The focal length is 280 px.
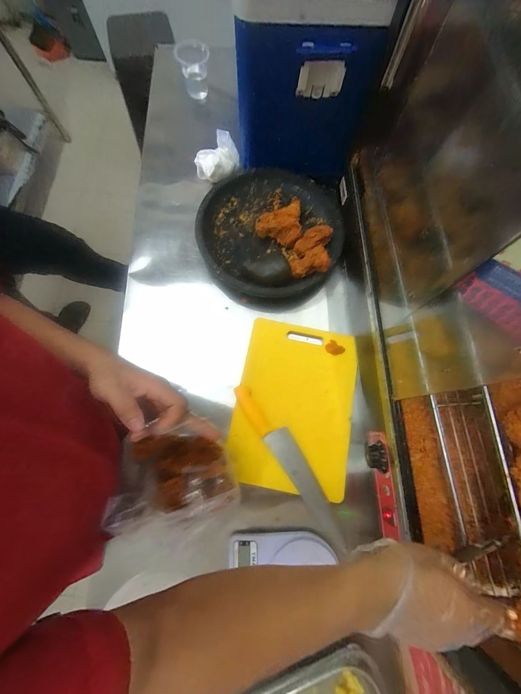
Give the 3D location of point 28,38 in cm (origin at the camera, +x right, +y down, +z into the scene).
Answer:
(-142.9, -190.2, 170.0)

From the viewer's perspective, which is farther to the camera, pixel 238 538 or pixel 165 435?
pixel 238 538

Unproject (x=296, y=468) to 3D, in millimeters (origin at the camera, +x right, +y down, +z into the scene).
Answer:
(71, 239, 541)

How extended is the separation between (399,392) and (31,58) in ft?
9.11

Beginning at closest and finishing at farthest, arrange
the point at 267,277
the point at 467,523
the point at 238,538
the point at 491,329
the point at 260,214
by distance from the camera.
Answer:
the point at 491,329 < the point at 467,523 < the point at 238,538 < the point at 267,277 < the point at 260,214

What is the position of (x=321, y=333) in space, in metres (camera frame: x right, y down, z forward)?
(0.141, -0.031, 0.632)

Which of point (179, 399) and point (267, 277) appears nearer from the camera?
point (179, 399)

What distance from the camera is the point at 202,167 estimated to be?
0.73 meters

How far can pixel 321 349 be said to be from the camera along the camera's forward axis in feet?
2.07

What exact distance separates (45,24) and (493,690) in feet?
10.15

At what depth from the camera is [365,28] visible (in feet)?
1.43

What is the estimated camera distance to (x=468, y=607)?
271 millimetres

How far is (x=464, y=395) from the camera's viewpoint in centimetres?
44.6

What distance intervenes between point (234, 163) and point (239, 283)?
342 mm

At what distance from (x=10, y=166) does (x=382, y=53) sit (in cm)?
172.2

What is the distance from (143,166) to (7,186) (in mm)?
1230

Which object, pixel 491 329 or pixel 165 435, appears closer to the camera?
pixel 491 329

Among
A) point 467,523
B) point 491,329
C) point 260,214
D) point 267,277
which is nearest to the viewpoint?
point 491,329

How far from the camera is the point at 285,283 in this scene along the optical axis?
0.61m

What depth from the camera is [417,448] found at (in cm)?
44.9

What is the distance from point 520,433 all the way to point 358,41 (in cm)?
62.4

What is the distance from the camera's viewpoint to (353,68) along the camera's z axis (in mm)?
502

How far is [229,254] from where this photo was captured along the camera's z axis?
664 mm
